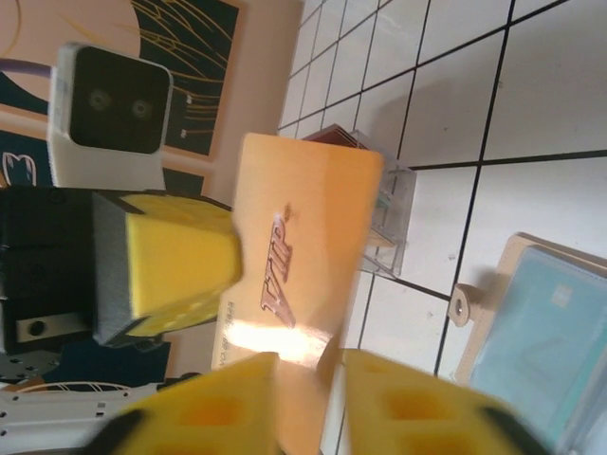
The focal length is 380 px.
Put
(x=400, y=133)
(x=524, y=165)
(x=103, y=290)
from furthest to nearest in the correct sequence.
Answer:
(x=400, y=133) > (x=524, y=165) > (x=103, y=290)

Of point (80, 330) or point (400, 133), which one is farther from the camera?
point (400, 133)

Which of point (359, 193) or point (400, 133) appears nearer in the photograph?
point (359, 193)

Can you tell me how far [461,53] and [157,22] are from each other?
615mm

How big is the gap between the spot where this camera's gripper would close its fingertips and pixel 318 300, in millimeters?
17

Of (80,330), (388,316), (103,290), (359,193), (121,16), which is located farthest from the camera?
(121,16)

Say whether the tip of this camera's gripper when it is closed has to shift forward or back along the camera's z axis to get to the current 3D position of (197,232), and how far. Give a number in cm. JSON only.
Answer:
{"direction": "forward", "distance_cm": 2.6}

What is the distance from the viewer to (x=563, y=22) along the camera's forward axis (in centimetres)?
22.6

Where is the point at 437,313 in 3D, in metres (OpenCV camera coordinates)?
(0.100, 0.061, 0.278)

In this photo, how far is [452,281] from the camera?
0.270 m

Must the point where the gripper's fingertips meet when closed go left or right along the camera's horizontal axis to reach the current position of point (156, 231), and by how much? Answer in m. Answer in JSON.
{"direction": "left", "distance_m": 0.049}

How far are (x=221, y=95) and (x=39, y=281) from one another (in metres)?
0.671

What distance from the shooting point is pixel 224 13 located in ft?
2.426

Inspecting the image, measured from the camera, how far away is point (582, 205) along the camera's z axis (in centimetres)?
19.8

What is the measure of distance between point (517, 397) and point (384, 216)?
0.171 metres

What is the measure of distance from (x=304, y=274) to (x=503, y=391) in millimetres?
181

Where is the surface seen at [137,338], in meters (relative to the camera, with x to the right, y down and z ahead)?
(-0.064, 0.041, 0.142)

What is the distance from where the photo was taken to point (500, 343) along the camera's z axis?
22.0cm

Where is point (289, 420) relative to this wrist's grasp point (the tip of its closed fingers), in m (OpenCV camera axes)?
(-0.006, 0.018, 0.009)

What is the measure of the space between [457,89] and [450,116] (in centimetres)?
2.1

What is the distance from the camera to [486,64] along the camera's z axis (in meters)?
0.276

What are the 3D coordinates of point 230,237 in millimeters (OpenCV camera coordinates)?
(-23, 2, 119)

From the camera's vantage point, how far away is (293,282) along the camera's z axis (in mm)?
101

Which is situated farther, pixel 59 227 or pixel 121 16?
pixel 121 16

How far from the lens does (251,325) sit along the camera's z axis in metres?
0.112

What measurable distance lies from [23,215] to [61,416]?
36.3 cm

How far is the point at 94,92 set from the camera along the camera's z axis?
0.160 m
